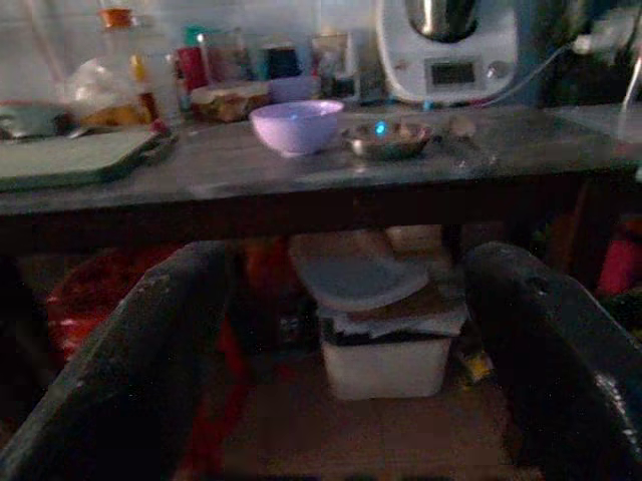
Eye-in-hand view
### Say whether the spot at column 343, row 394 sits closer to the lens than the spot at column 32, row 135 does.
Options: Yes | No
No

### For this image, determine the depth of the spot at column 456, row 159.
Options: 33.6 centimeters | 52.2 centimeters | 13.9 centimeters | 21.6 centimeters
52.2 centimeters

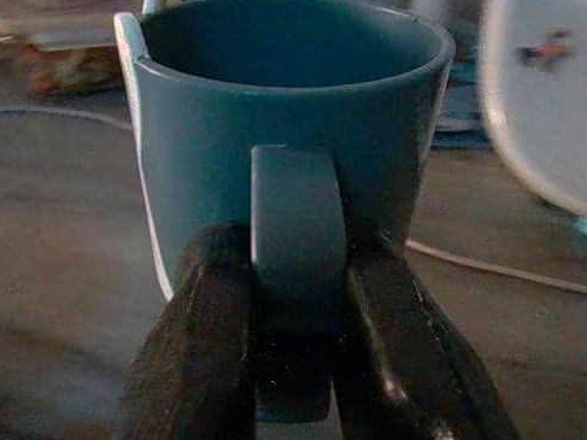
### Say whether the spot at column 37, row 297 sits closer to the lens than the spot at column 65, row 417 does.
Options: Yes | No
No

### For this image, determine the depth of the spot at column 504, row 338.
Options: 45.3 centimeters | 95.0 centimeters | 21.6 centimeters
21.6 centimeters

